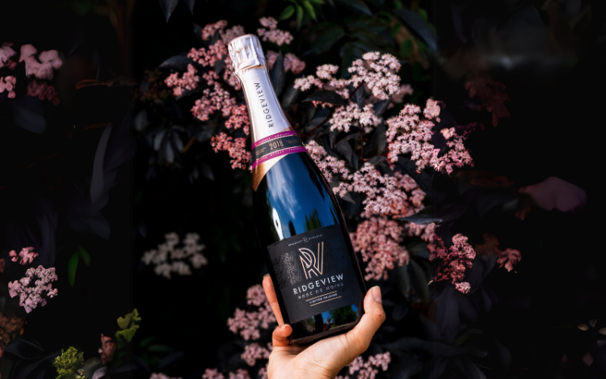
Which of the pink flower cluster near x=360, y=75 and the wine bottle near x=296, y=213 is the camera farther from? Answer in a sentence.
Between the pink flower cluster near x=360, y=75 and the wine bottle near x=296, y=213, the one lying at greater depth is the pink flower cluster.

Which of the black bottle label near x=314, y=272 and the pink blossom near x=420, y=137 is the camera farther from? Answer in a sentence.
Between the black bottle label near x=314, y=272 and the pink blossom near x=420, y=137, the one lying at greater depth is the pink blossom.

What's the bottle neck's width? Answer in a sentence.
The width of the bottle neck is 3.1 cm.

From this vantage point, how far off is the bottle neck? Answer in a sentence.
The bottle neck has a depth from the camera of 45.1 cm.

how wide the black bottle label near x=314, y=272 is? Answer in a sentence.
To fit around the black bottle label near x=314, y=272, the fingers should spread 7.4 cm.

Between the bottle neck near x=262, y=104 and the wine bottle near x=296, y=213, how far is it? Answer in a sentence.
distance from the wine bottle near x=296, y=213 to the bottle neck near x=262, y=104 is roughly 11.7 cm

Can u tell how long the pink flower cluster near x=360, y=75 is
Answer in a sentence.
The maximum extent of the pink flower cluster near x=360, y=75 is roughly 12.0 cm.

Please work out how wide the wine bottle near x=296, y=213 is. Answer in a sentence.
From the image, the width of the wine bottle near x=296, y=213 is estimated at 8.2 cm.

